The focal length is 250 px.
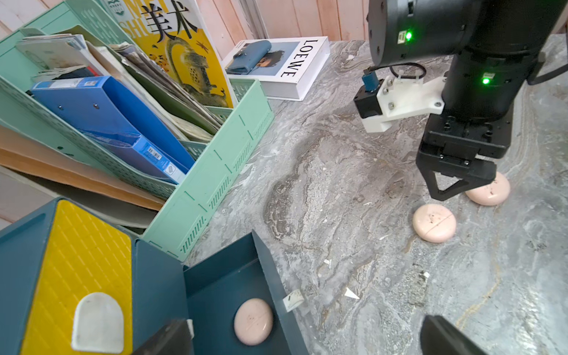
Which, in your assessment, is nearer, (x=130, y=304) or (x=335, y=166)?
(x=130, y=304)

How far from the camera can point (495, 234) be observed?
0.275 metres

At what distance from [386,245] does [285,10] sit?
26.01 inches

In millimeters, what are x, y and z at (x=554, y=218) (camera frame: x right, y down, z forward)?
(321, 45, 263)

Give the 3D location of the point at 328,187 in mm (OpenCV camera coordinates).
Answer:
(73, 16, 390)

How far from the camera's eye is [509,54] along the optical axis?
0.534 feet

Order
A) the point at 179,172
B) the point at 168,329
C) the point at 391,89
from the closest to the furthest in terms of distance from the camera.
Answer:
1. the point at 168,329
2. the point at 391,89
3. the point at 179,172

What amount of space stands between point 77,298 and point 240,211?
10.27 inches

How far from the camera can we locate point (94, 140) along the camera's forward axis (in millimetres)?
379

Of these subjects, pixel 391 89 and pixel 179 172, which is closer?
pixel 391 89

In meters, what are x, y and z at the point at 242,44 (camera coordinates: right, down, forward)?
(-0.110, -0.340, 0.698)

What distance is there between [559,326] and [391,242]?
0.170 metres

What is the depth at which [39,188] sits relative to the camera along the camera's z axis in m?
0.294

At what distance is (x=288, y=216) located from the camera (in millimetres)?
387

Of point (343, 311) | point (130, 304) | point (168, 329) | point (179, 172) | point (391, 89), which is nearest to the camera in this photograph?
point (168, 329)

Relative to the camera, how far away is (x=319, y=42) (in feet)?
1.882

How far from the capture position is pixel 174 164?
398 mm

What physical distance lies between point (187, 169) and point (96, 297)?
26.3cm

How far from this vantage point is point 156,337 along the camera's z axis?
85mm

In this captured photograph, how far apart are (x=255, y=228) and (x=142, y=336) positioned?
0.697 feet

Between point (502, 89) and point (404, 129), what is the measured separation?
23.0 centimetres

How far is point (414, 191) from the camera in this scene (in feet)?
1.116

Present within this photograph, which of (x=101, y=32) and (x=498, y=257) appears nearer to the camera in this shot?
(x=498, y=257)
